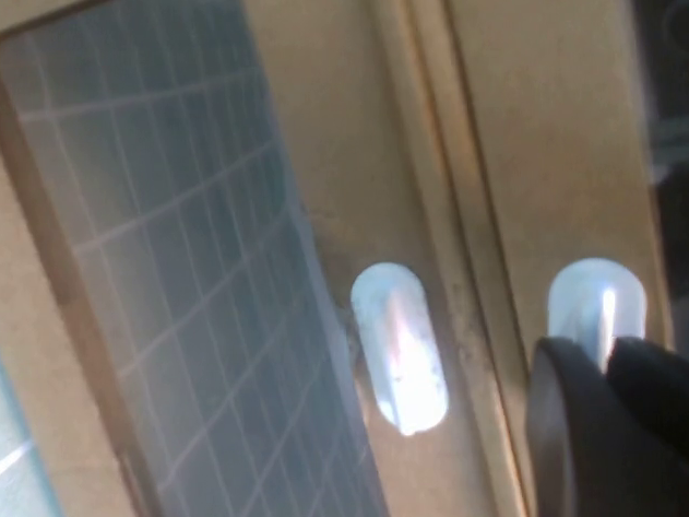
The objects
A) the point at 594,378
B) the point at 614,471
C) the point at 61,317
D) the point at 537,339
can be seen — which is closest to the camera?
the point at 614,471

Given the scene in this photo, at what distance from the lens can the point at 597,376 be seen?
0.098 meters

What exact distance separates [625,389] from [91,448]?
149mm

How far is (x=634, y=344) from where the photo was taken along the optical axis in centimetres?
11.1

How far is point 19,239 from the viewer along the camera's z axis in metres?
0.175

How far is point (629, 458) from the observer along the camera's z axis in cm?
7.2

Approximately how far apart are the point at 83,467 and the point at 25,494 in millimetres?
19

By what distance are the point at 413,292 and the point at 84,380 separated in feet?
0.340

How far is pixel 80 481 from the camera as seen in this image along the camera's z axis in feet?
0.647

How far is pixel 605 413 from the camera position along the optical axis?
0.085 metres

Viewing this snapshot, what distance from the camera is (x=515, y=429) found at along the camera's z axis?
138 mm

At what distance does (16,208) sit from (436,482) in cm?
12.6

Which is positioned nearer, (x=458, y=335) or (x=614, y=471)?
(x=614, y=471)

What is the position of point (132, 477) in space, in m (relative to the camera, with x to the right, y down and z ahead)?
(-0.062, 0.064, 0.193)

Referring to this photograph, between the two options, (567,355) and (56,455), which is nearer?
(567,355)

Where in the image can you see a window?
[183, 270]

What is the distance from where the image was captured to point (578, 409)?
86 millimetres

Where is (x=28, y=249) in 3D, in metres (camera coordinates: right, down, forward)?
(-0.083, -0.002, 0.175)
